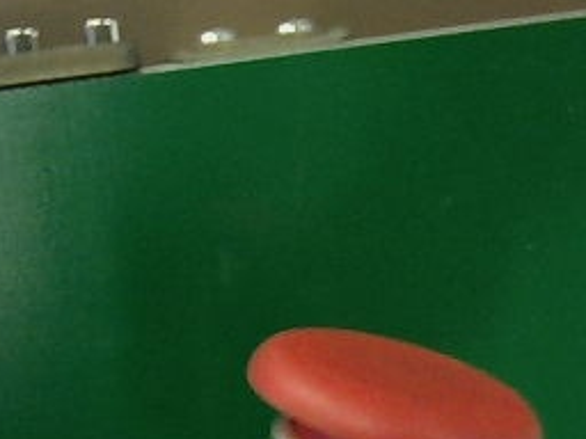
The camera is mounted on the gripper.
Estimate depth: the point at (280,369). Give it in cm.
14.4 cm
how far is the point at (337,216) from the point at (280,369) in real life
Give it in cm.
5.0 cm
the point at (339,376) or the point at (323,321) nearer to camera
the point at (339,376)
For this image, is the point at (500,412) less than 6.1 cm away from the camera?
nope
What's the depth of the point at (172,300) in this frame? Give it in cm.
18.7 cm
Estimate how far from the lens the point at (257,101) is. Give it in cm.
18.4 cm
Distance of the point at (337,216) from the lens? Give it in cm.
18.8 cm
